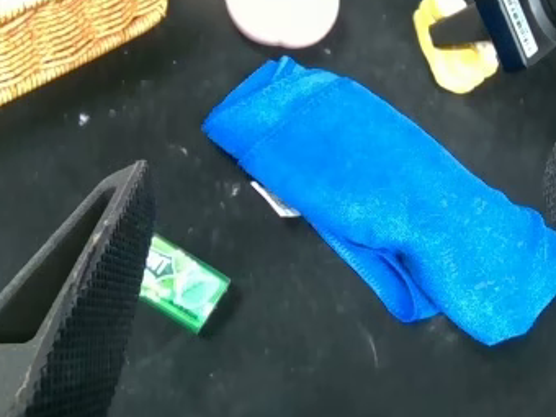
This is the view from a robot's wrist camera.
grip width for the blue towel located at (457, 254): 81mm
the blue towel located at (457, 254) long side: 198mm
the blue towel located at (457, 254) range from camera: 259mm
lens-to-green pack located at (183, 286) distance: 254mm
